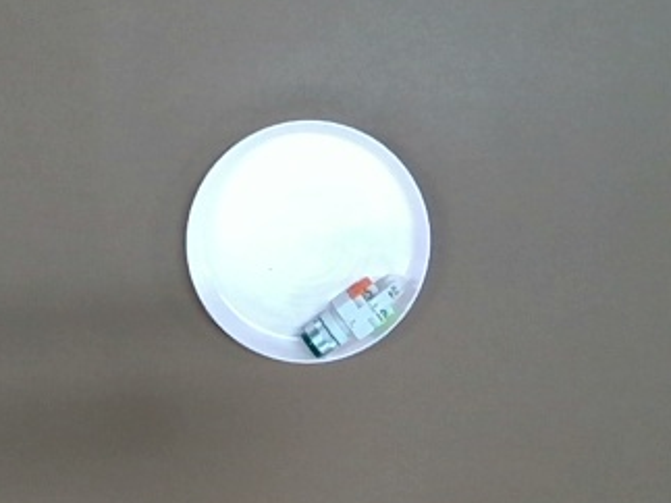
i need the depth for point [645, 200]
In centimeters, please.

Roughly 65.4 cm from the viewpoint.

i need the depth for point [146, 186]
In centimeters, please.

Roughly 61.4 cm from the viewpoint.

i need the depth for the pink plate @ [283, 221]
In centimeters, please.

Roughly 62.4 cm from the viewpoint.

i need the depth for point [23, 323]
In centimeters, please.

Roughly 61.5 cm from the viewpoint.

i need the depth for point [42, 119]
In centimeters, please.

Roughly 60.1 cm from the viewpoint.

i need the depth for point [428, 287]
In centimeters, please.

Roughly 64.4 cm from the viewpoint.

